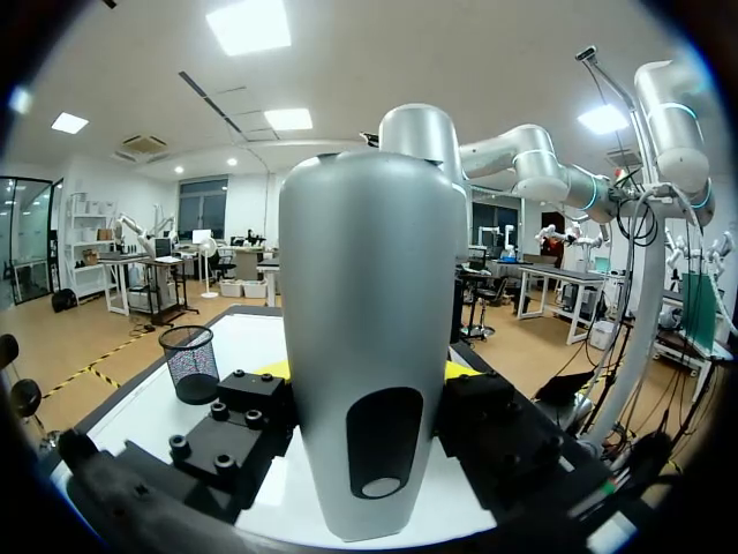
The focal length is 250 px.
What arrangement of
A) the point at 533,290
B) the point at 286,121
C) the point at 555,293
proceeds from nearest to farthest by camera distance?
the point at 286,121, the point at 555,293, the point at 533,290

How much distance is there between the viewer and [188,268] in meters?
4.50

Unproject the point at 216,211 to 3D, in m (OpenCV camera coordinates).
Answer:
(-3.686, -1.384, 4.956)

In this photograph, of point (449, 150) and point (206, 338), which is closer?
point (449, 150)

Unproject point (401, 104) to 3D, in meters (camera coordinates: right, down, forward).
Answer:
(0.396, -1.978, 2.434)

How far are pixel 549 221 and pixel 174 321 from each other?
25.087 ft

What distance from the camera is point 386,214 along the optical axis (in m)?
0.06

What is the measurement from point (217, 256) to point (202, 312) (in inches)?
74.81

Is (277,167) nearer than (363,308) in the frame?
No

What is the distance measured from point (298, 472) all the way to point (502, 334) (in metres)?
2.85

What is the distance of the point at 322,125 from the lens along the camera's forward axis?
9.970ft

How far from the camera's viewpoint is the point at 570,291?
2730 mm

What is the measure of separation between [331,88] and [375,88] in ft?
1.55

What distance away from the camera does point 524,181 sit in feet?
1.52

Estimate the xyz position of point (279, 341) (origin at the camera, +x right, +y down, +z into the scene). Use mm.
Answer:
(-200, 161, 506)

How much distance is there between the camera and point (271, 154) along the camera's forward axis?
388.6 centimetres

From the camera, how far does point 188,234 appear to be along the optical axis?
490.8 centimetres

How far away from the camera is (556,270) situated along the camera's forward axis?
105.48 inches

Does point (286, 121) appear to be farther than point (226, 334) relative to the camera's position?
Yes

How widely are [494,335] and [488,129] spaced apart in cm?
274.0

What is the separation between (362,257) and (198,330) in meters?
0.36

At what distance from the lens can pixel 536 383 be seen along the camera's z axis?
1.40 meters

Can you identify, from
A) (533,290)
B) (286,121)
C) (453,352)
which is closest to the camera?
(453,352)
